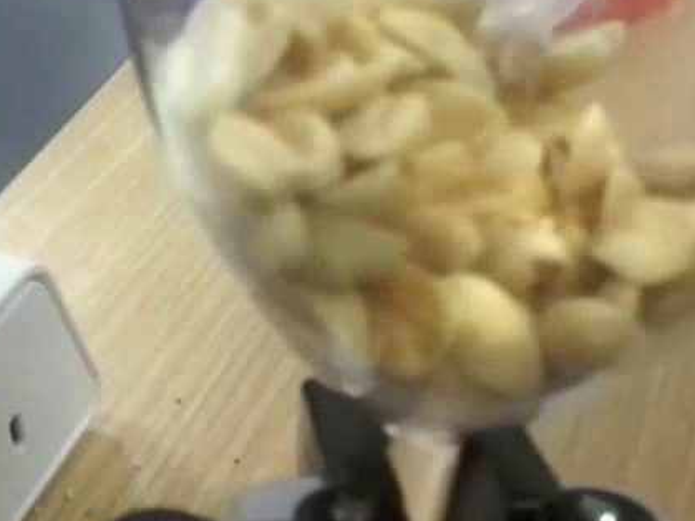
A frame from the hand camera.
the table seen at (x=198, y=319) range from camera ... 29.6 cm.
